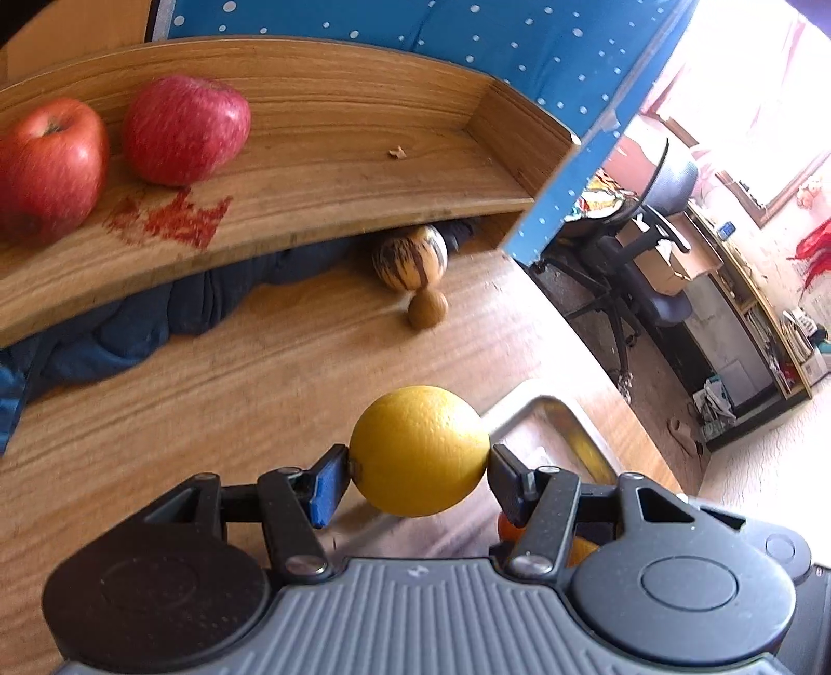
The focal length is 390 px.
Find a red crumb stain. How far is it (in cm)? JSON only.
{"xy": [177, 221], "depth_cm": 15.2}
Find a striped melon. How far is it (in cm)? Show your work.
Position in the image: (411, 261)
Endpoints: (377, 273), (446, 248)
Size in the image = √((446 − 377)² + (273 − 248)²) = 73 px
True size ≈ 5.0 cm
Depth = focal length × true size / size in the image = 390 × 5.0 / 73 = 26.7 cm
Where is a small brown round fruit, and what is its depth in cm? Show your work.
Position in the image: (428, 306)
Endpoints: (428, 288), (428, 328)
Size in the image = 328 − 288 = 40 px
True size ≈ 2.7 cm
Depth = focal length × true size / size in the image = 390 × 2.7 / 40 = 26.3 cm
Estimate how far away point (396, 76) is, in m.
0.233
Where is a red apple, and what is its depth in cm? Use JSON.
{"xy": [186, 125], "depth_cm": 12.6}
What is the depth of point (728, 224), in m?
1.304
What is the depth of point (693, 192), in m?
1.572
